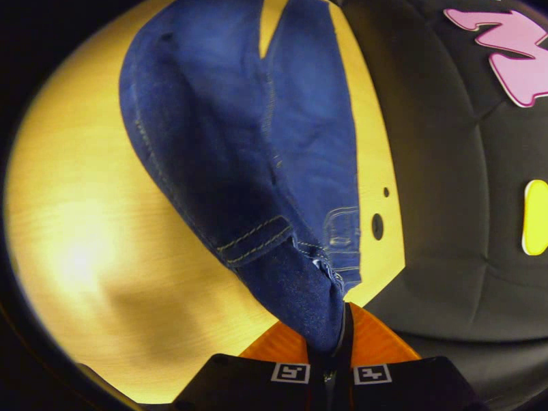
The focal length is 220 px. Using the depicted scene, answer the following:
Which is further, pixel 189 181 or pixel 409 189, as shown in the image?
pixel 409 189

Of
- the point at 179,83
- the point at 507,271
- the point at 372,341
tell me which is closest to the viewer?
the point at 372,341

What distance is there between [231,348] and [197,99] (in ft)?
0.776

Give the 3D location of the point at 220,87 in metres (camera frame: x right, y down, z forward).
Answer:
(-0.051, -0.108, 0.153)

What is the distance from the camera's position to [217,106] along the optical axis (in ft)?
0.499

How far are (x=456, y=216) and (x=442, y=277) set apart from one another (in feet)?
0.550

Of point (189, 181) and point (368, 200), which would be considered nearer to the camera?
point (189, 181)

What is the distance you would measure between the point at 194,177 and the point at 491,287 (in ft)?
1.665

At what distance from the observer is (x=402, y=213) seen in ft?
1.459

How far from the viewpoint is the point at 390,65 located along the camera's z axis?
37.2 centimetres

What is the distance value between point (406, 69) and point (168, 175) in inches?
20.81

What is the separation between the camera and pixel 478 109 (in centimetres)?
22.7

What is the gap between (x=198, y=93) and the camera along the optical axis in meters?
0.142

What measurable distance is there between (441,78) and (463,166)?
22.1 centimetres

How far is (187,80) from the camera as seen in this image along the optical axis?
0.136 meters

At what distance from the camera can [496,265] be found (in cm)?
22.5

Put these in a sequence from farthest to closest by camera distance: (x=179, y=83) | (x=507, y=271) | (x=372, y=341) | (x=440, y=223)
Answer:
(x=440, y=223) > (x=507, y=271) > (x=179, y=83) > (x=372, y=341)

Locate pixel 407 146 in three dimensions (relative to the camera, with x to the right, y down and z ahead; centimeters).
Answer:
(28.4, -15.5, 40.1)

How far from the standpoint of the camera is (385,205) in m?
0.414

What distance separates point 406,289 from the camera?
453mm

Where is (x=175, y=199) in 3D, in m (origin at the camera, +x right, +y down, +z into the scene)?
(-0.069, -0.006, 0.140)

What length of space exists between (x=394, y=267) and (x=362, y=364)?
45.7 centimetres

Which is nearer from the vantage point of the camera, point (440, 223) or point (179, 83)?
point (179, 83)
